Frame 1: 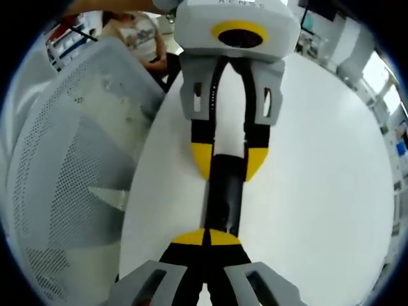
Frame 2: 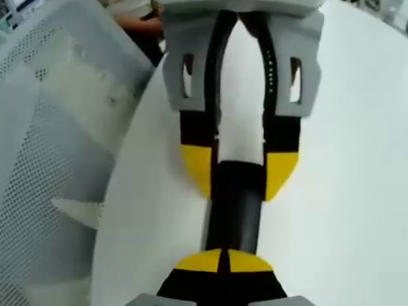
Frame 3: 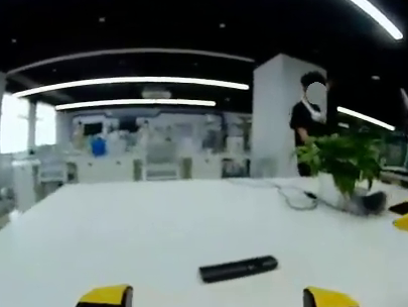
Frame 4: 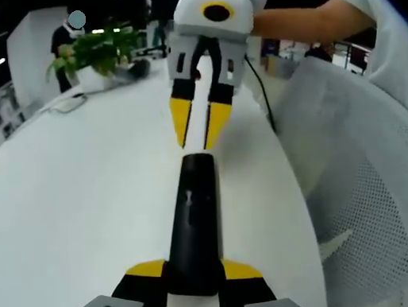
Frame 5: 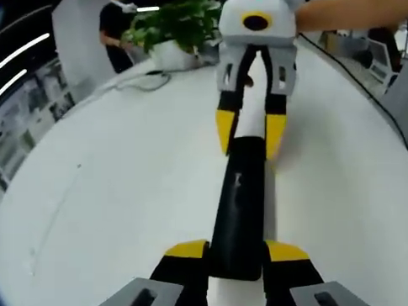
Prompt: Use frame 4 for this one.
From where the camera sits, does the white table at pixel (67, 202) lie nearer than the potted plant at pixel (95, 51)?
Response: yes

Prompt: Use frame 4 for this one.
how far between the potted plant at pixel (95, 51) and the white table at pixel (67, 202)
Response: around 55.2cm

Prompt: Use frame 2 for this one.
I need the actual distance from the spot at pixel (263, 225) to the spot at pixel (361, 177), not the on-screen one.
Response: around 11.4cm

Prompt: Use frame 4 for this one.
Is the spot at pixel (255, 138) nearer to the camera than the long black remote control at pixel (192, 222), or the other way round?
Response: the long black remote control at pixel (192, 222)

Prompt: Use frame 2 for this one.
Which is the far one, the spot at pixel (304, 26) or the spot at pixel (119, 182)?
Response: the spot at pixel (119, 182)

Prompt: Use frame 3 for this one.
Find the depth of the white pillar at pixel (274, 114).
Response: around 331.1cm

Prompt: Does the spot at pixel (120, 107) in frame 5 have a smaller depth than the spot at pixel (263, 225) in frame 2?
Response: no

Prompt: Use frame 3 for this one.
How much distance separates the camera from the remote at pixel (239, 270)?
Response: around 33.2cm

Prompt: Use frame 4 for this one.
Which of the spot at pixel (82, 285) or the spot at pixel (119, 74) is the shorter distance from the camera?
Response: the spot at pixel (82, 285)

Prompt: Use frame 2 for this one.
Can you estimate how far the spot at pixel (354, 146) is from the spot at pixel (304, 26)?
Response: around 14.3cm

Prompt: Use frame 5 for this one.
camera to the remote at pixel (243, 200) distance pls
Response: around 13.2cm

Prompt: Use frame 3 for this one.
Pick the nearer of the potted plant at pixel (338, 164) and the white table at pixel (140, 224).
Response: the white table

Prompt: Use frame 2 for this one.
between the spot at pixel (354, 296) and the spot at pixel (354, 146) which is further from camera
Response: the spot at pixel (354, 146)

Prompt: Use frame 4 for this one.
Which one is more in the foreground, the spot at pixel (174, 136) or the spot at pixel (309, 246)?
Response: the spot at pixel (309, 246)

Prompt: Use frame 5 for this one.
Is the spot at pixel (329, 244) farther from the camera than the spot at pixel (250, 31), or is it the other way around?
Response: the spot at pixel (250, 31)

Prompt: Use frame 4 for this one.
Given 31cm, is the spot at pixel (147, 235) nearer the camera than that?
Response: yes

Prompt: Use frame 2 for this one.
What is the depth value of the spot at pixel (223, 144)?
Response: around 16.9cm

